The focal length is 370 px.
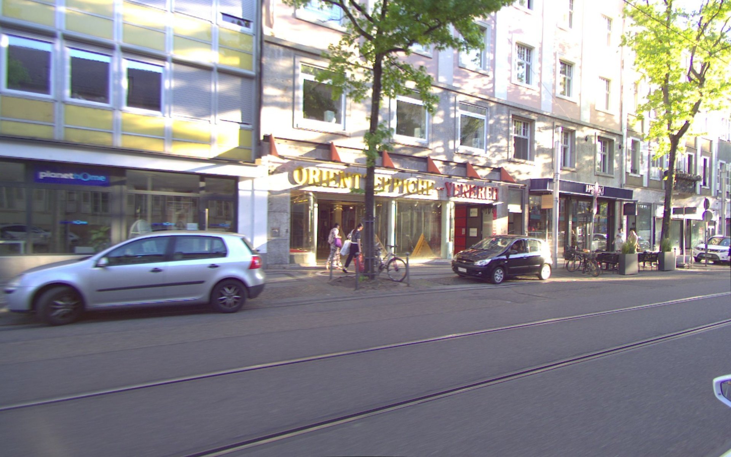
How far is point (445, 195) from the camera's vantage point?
17195 mm

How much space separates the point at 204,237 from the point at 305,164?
734 centimetres

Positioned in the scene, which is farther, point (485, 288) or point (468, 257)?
point (468, 257)

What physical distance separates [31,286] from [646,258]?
82.2 feet

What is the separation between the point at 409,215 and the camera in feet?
76.6

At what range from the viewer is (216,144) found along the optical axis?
12.2 m

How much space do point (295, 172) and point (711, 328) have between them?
11.7 meters

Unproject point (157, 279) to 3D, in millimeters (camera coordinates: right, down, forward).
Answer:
(-3655, 806, 6513)

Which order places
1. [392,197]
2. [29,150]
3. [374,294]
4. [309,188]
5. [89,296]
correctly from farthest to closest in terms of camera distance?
[392,197]
[309,188]
[29,150]
[374,294]
[89,296]

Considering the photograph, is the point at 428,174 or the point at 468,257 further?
the point at 428,174

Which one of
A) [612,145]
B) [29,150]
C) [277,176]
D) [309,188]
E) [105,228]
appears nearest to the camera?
[29,150]

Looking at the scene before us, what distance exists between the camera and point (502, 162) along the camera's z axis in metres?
19.0

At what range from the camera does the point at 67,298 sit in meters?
6.08

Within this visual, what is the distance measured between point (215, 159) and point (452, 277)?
8.40 metres

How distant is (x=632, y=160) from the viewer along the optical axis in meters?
25.8

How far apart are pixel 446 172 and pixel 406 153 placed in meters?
1.98

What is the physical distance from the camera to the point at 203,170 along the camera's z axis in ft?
39.3

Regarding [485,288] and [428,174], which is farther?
[428,174]

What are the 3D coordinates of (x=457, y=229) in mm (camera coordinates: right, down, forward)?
(4930, -121, 20760)

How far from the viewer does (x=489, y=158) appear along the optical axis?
18556mm

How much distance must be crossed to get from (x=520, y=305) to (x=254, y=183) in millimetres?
9268

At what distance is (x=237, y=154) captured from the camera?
12.6 m

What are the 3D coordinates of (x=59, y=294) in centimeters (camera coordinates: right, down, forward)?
(-496, 97, 602)
